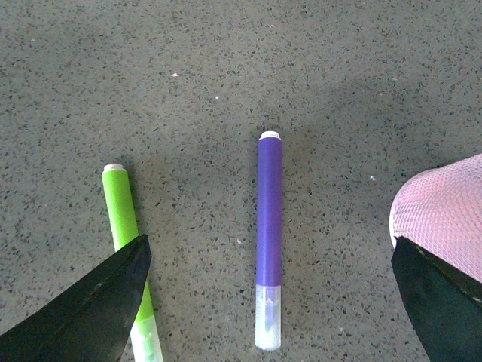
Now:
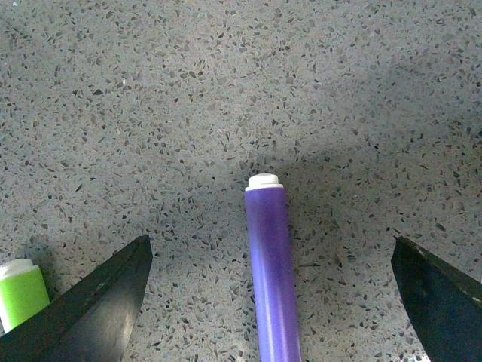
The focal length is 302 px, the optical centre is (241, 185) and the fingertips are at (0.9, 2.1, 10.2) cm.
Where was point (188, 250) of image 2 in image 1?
[219, 173]
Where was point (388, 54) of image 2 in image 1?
[352, 75]
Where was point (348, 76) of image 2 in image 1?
[327, 85]
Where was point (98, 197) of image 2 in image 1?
[167, 136]
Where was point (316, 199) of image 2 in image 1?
[300, 153]
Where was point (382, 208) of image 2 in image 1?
[339, 163]
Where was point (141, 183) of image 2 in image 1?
[195, 131]
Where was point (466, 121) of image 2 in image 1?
[394, 119]
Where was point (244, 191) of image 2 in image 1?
[258, 141]
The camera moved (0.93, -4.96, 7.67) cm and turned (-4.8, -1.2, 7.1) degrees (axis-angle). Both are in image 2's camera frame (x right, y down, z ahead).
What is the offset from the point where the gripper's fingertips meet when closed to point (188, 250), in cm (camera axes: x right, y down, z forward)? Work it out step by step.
In image 1: (219, 173)
Lens distortion: small
Corrected for the turn = (219, 173) rotated by (4.8, 1.2, -7.1) degrees = (222, 150)
Disparity in y = 150 − 250 = -100 px
Pixels from centre = 150 − 185 = -35 px
Depth = (focal length × move down − pixels from centre × move ahead) / disparity = (302 × (-4.96) − (-35) × 7.67) / (-100) = (-1497.92 − (-268.45)) / (-100) = -1229.47 / (-100) = 12.3 cm
Right of the camera = (x − centre x) × depth / focal length = (188 − 241) × 12.3 / 302 = -2.2 cm
Down from the camera = (y − centre y) × depth / focal length = (250 − 185) × 12.3 / 302 = 2.6 cm
Offset = (right, down, depth) − fingertips = (-2.2, 2.6, 12.3) − (0.9, 2.1, 10.2) = (-3.1, 0.5, 2.1) cm
Is that point where the fingertips would close? no
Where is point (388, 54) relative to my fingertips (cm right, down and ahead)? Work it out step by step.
In image 1: (352, 75)
Lens distortion: small
Corrected for the turn = (352, 75) rotated by (4.8, 1.2, -7.1) degrees = (347, 30)
Disparity in x = 347 − 388 = -41 px
Pixels from centre = 347 − 241 = 106 px
Depth = (focal length × move right − pixels from centre × move ahead) / disparity = (302 × 0.93 − 106 × 7.67) / (-41) = (280.86 − 813.02) / (-41) = -532.16 / (-41) = 13.0 cm
Right of the camera ≈ 6.5 cm
Down from the camera ≈ -5.7 cm
Offset = (right, down, depth) − fingertips = (6.5, -5.7, 13.0) − (0.9, 2.1, 10.2) = (5.6, -7.8, 2.8) cm
Is that point where the fingertips would close? no
